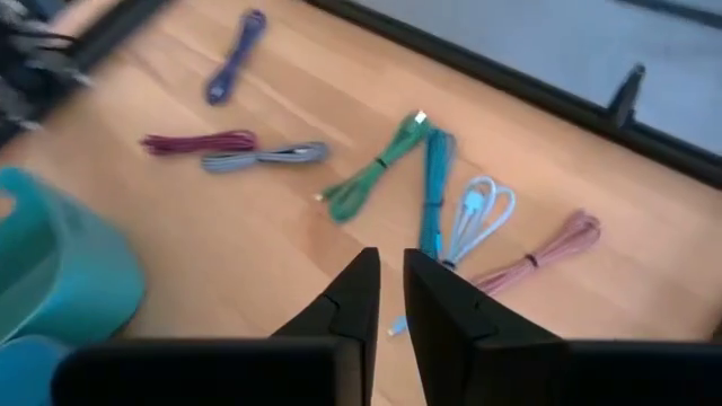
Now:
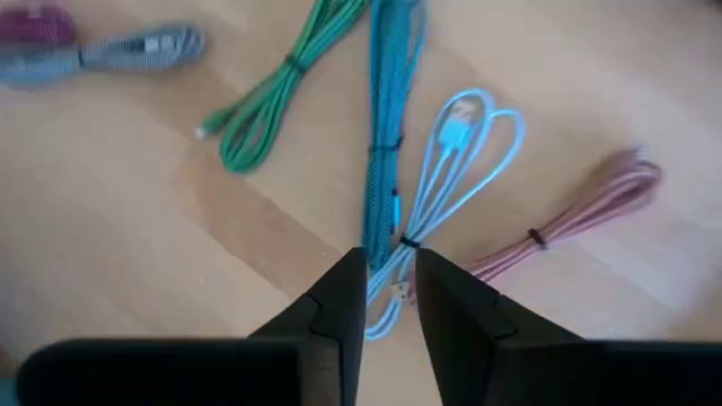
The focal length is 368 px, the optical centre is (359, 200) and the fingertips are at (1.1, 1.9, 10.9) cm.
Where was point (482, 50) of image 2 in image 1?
[487, 159]
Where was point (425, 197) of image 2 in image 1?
[457, 235]
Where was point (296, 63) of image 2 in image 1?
[381, 161]
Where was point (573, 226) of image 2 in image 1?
[553, 251]
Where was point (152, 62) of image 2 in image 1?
[297, 159]
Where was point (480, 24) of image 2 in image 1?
[485, 147]
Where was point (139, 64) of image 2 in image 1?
[289, 160]
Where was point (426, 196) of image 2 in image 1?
[458, 235]
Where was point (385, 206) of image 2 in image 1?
[432, 238]
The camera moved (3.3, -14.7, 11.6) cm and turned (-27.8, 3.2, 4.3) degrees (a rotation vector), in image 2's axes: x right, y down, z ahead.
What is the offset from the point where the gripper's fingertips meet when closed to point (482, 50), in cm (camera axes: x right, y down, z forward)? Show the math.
Match in image 1: (487, 159)
Lens distortion: small
Without the rotation = (487, 159) rotated by (27.8, -3.2, -4.3) degrees = (476, -58)
Parallax in y = -58 − 50 = -108 px
Pixels from centre = -58 − 200 = -258 px
Depth = (focal length × move down − pixels from centre × move ahead) ÷ parallax = (368 × (-14.7) − (-258) × 11.6) ÷ (-108) = (-5409.6 − (-2992.8)) ÷ (-108) = -2416.8 ÷ (-108) = 22.4 cm
Right of the camera = (x − centre x) × depth ÷ focal length = (482 − 359) × 22.4 ÷ 368 = 7.5 cm
Down from the camera = (y − centre y) × depth ÷ focal length = (50 − 200) × 22.4 ÷ 368 = -9.1 cm
Offset = (right, down, depth) − fingertips = (7.5, -9.1, 22.4) − (1.1, 1.9, 10.9) = (6.4, -11.0, 11.5) cm
Between the fingers? no
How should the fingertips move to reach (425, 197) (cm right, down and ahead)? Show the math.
Match in image 1: (457, 235)
Lens distortion: small
Without the rotation = (457, 235) rotated by (27.8, -3.2, -4.3) degrees = (437, 42)
Parallax in y = 42 − 197 = -155 px
Pixels from centre = 42 − 200 = -158 px
Depth = (focal length × move down − pixels from centre × move ahead) ÷ parallax = (368 × (-14.7) − (-158) × 11.6) ÷ (-155) = (-5409.6 − (-1832.8)) ÷ (-155) = -3576.8 ÷ (-155) = 23.1 cm
Right of the camera = (x − centre x) × depth ÷ focal length = (425 − 359) × 23.1 ÷ 368 = 4.1 cm
Down from the camera = (y − centre y) × depth ÷ focal length = (197 − 200) × 23.1 ÷ 368 = -0.2 cm
Offset = (right, down, depth) − fingertips = (4.1, -0.2, 23.1) − (1.1, 1.9, 10.9) = (3.0, -2.1, 12.2) cm
Between the fingers? no
